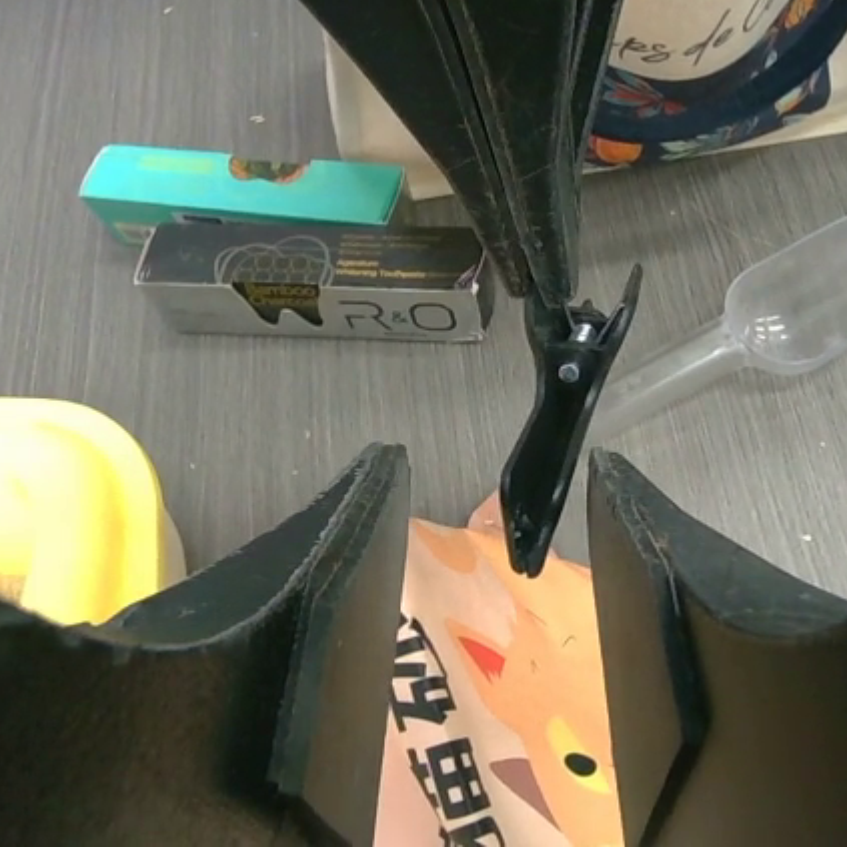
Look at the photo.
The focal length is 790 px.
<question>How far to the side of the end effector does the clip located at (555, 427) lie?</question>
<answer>right by 1.2 centimeters</answer>
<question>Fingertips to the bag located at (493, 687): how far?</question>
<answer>10.7 centimeters</answer>
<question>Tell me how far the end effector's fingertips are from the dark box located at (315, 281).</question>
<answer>28.3 centimeters</answer>
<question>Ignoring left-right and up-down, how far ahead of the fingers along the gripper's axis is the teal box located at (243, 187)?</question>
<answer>27.7 centimeters</answer>
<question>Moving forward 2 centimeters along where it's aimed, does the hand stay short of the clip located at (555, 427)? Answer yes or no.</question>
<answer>no</answer>
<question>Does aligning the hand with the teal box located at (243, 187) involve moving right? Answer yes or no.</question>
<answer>no</answer>
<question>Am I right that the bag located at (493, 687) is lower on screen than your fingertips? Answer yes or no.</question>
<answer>yes</answer>
